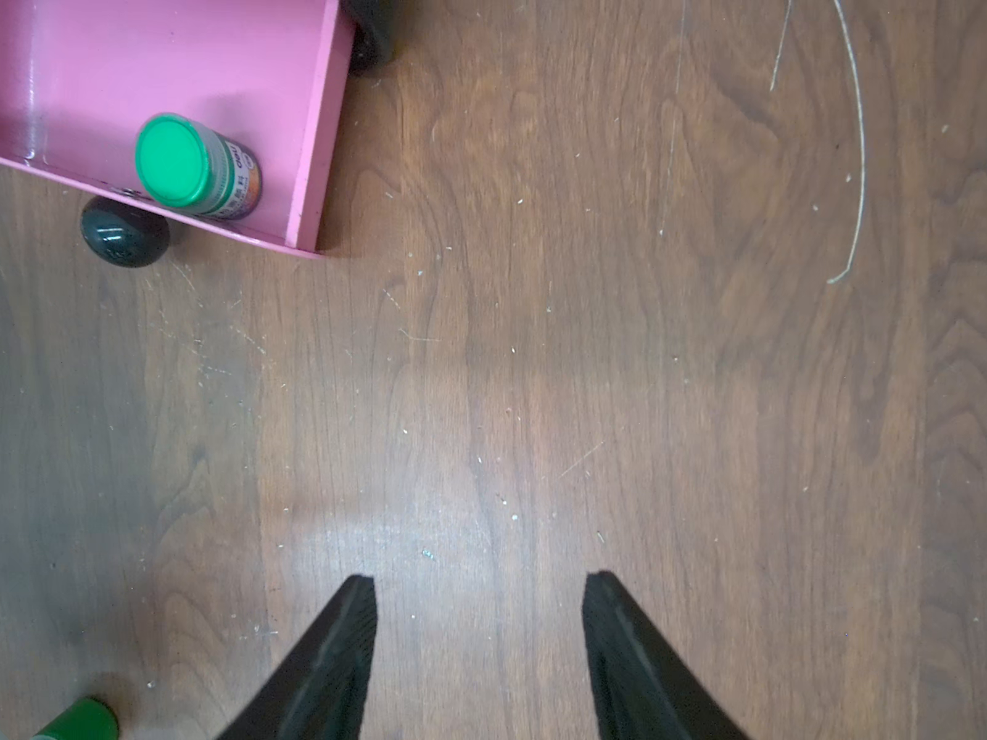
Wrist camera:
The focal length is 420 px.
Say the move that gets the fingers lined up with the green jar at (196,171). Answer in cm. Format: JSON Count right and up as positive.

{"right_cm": -11.5, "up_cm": 7.9}

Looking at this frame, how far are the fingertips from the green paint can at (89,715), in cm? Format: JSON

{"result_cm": 27.6}

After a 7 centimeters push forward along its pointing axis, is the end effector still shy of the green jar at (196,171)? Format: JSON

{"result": true}

